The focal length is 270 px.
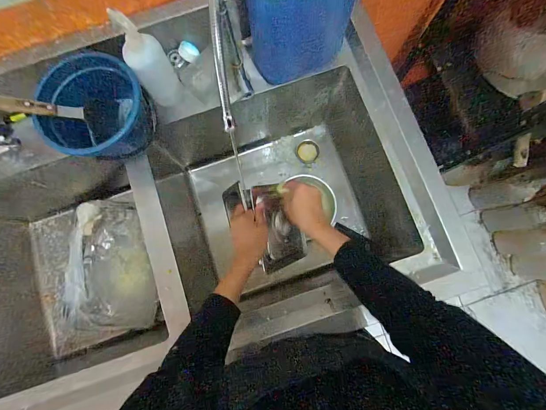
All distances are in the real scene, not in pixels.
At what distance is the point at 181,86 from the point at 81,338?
2.501ft

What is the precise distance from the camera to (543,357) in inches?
48.17

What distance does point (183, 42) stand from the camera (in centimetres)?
58.4

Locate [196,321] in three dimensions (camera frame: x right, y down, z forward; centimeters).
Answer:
(-11.6, 17.7, 41.3)

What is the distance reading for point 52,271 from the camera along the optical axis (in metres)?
0.869

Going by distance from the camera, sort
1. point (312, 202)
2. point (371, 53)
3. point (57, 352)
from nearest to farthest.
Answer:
point (312, 202)
point (371, 53)
point (57, 352)

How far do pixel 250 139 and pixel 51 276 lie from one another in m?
0.772

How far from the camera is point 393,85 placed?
0.583 metres

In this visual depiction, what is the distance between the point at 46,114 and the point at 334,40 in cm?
58.6

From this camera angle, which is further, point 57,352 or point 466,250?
point 466,250

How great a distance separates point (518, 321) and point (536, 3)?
140.3cm

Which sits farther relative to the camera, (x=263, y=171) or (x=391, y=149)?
(x=263, y=171)

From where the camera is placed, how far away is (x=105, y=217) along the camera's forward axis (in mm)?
861

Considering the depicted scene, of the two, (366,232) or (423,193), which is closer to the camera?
(423,193)

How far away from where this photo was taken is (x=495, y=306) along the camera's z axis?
1.319 metres

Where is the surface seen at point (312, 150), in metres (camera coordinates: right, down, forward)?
(0.128, -0.174, 0.878)

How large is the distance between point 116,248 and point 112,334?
257 mm

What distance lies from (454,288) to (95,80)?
1.716 metres

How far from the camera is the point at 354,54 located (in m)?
0.608

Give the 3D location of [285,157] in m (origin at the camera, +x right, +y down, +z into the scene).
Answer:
(0.043, -0.155, 0.897)

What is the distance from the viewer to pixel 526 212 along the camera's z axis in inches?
45.53

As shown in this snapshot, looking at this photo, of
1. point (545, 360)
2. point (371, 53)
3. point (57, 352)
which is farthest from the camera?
point (545, 360)

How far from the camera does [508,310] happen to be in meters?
1.288
